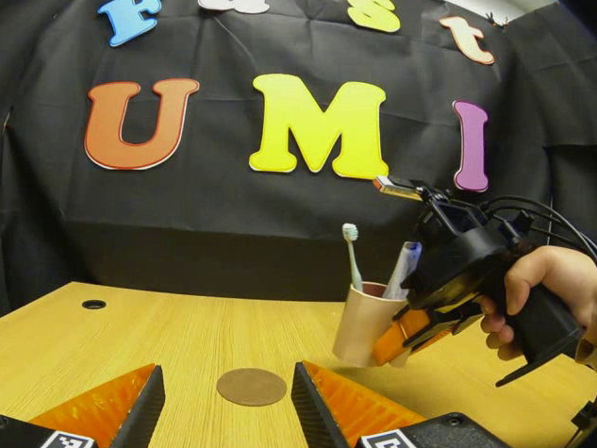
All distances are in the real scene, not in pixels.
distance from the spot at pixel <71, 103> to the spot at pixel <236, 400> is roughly 80 cm
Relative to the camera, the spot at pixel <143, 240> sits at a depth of 61 cm.
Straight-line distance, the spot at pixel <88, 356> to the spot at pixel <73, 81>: 74 cm.
